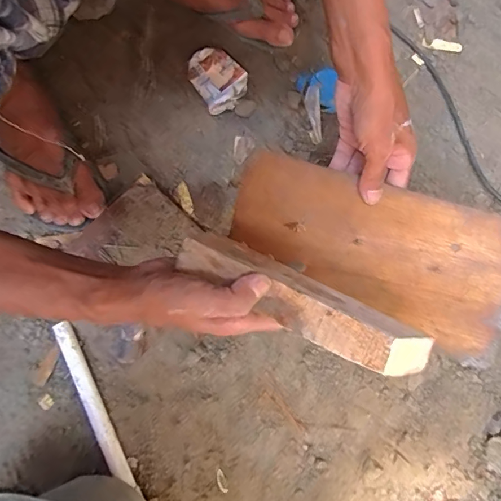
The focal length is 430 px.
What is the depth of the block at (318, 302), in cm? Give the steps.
Edges: (181, 246), (424, 367)
Real size: about 23.4 cm
Size in pixels = sqrt((424 - 181)^2 + (367 - 246)^2) = 271 px
Distance from the camera = focal length * real size / size in pixels = 430 * 23.4 / 271 = 37.1 cm
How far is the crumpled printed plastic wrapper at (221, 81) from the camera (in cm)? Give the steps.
Edges: (198, 50), (234, 109)
Real size: about 10.0 cm
Size in pixels = sqrt((234 - 198)^2 + (109 - 50)^2) = 69 px
Distance from the camera = focal length * real size / size in pixels = 430 * 10.0 / 69 = 62.3 cm
